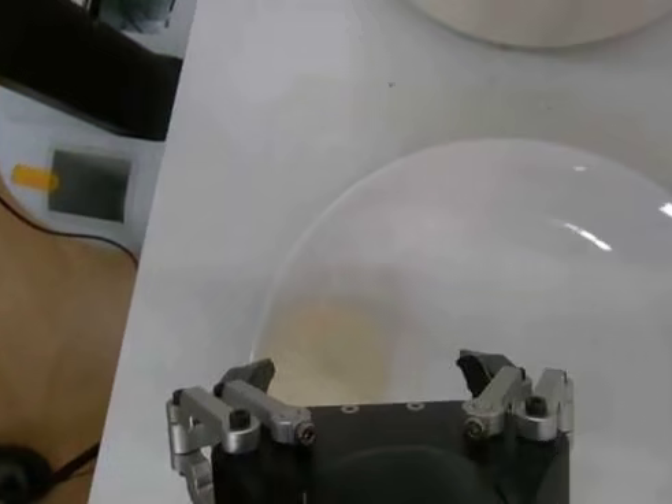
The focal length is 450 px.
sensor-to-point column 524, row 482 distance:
127 mm
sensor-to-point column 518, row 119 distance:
309 mm
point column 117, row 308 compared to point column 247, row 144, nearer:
point column 247, row 144
